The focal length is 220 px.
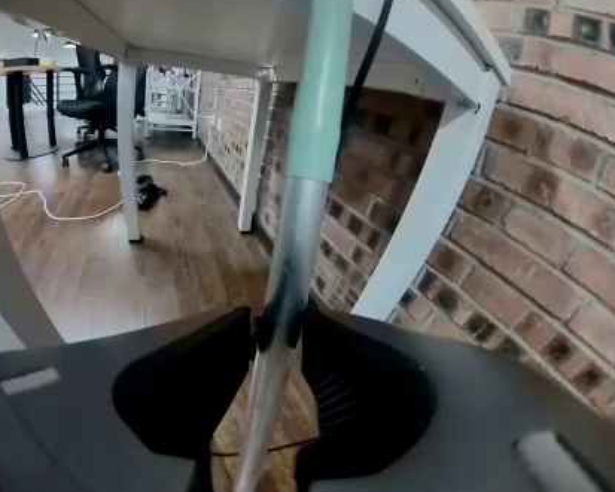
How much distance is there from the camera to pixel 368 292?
426 mm

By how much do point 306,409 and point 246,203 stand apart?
797 mm

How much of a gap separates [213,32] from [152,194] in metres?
1.050

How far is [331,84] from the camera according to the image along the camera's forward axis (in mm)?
73

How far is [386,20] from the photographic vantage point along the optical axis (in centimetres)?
7.8

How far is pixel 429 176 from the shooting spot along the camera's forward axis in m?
0.294

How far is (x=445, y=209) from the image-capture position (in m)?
0.312

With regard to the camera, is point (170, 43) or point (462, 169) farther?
point (170, 43)

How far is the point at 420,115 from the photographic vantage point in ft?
1.194

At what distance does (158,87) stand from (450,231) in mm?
2934

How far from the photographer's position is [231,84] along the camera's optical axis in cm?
114.0

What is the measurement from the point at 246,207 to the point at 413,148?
0.767 m

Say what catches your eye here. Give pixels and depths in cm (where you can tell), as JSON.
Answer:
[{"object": "mint-green grip", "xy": [319, 78], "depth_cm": 7.2}, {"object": "black cable", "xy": [386, 5]}]

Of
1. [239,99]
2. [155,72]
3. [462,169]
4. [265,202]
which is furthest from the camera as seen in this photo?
[155,72]

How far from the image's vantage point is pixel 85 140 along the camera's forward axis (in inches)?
51.50

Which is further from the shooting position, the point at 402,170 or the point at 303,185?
the point at 402,170

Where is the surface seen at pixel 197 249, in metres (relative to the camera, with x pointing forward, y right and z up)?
(0.872, -0.454, -0.027)

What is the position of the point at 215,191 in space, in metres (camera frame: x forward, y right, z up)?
(1.325, -0.589, 0.337)
